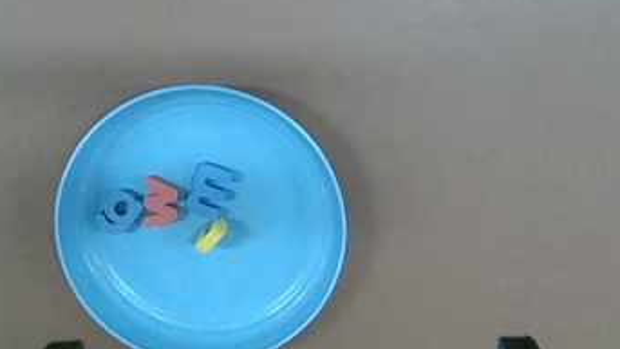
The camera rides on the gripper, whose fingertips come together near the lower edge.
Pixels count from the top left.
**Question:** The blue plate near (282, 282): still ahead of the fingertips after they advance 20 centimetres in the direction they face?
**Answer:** yes

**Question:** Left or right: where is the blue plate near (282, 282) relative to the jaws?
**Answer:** left

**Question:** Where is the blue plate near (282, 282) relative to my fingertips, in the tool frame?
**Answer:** left: 2.7 centimetres; down: 11.2 centimetres; forward: 32.0 centimetres

